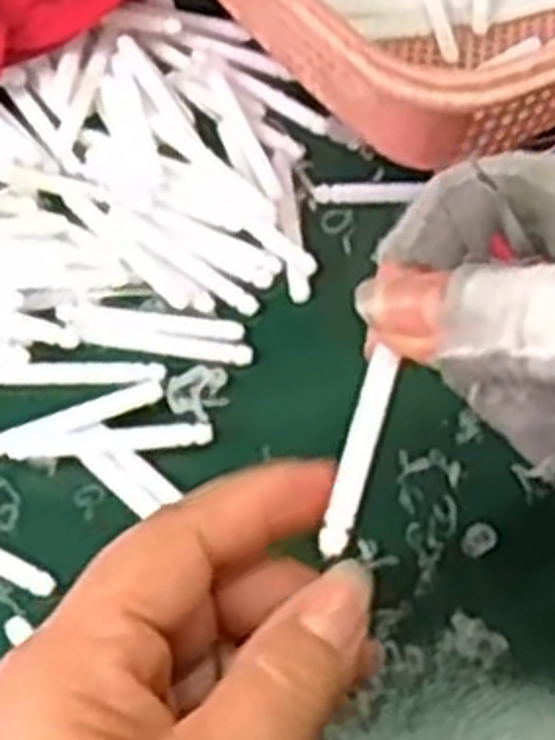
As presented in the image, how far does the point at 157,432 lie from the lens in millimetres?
407

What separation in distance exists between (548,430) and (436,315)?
51 millimetres

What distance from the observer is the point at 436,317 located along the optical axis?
0.989ft

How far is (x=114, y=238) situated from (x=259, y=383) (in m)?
0.069

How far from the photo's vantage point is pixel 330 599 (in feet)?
0.972

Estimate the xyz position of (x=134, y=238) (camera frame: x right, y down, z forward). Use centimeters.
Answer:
(-4.6, -4.3, 43.8)

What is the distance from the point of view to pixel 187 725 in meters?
0.270

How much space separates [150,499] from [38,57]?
6.63 inches

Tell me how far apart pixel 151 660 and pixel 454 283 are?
10.4cm

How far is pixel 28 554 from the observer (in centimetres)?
39.3

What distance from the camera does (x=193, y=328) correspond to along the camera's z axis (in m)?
0.428

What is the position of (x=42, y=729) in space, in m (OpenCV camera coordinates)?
(-0.045, 0.069, 0.267)

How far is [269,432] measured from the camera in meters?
0.412

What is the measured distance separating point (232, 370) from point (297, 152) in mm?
88

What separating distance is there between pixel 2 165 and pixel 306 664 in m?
0.235

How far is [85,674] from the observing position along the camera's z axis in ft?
0.892

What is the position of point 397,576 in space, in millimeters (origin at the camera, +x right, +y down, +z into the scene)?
(35, 59, 392)

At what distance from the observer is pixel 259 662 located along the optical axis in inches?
11.19
